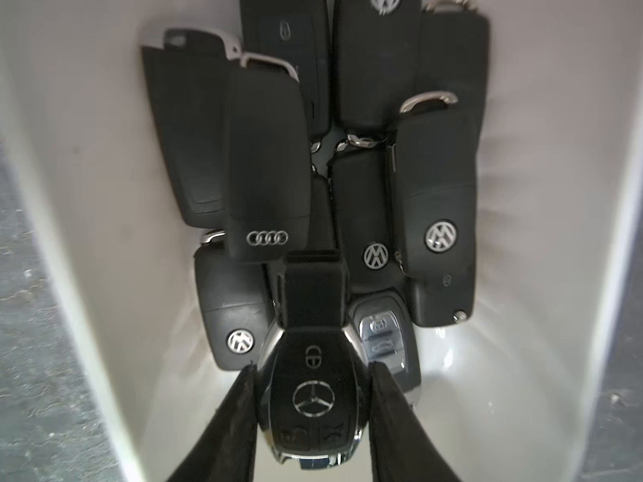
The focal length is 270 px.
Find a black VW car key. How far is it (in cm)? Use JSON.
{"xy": [436, 141], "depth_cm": 10.1}
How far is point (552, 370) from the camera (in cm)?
10.5
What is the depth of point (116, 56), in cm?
9.1
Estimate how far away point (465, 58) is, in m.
0.109
